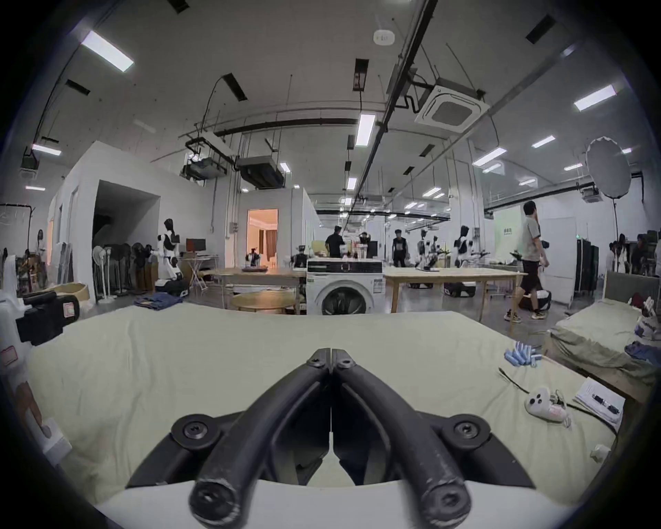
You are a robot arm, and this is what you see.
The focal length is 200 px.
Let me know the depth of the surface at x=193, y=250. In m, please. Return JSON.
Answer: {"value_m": 4.43}
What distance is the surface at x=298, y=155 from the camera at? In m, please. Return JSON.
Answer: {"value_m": 7.35}
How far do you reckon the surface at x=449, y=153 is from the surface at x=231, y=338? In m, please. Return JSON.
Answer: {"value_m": 7.89}
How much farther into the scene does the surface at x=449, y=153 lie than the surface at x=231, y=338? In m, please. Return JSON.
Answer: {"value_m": 4.75}
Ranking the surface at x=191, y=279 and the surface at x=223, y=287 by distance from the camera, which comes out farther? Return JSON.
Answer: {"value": "surface at x=191, y=279"}
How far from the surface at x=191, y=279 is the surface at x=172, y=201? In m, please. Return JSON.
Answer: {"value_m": 2.23}
